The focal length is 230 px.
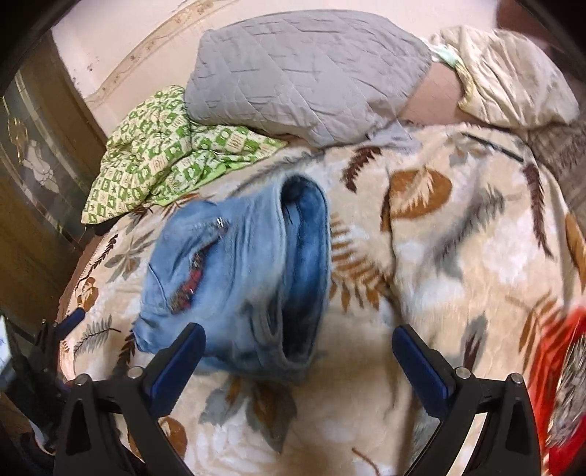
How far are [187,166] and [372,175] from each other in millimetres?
401

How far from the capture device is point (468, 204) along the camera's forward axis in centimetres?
23.7

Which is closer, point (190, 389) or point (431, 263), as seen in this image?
point (431, 263)

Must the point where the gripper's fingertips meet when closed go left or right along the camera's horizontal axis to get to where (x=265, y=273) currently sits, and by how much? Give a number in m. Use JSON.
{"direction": "left", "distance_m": 0.024}

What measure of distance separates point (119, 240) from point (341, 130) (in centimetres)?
58.2

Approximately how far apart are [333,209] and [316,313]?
0.569 feet

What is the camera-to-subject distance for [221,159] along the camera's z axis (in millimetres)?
466

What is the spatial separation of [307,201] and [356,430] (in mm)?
221

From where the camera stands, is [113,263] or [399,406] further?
[113,263]

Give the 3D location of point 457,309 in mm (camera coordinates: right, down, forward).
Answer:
(119, 38, 133)

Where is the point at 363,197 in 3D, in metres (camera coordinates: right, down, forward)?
(0.095, -0.085, 0.303)

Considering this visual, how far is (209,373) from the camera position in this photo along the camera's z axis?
21.0cm

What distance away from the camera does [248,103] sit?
370 mm

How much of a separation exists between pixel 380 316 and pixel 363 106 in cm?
33.4

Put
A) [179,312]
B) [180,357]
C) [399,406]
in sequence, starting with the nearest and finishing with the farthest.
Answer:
1. [180,357]
2. [399,406]
3. [179,312]

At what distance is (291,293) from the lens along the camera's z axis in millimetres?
189

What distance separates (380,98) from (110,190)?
0.72 m

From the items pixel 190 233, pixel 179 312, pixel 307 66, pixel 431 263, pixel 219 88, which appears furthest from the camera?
pixel 219 88

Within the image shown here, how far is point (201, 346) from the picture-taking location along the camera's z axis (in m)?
0.10

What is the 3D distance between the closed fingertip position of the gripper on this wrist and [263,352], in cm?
4.5

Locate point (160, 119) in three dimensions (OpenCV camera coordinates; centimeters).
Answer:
(-38.9, -39.4, 46.3)

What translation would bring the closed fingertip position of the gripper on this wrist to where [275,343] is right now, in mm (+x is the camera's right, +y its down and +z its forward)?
(-15, 23, 18)

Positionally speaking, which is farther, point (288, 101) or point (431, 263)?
point (288, 101)

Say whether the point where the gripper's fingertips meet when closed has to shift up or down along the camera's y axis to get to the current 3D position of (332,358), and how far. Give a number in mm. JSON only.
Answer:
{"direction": "down", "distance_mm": 57}

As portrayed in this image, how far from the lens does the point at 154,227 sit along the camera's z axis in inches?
16.56

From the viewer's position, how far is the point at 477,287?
0.18 meters

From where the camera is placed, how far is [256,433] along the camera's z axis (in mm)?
161
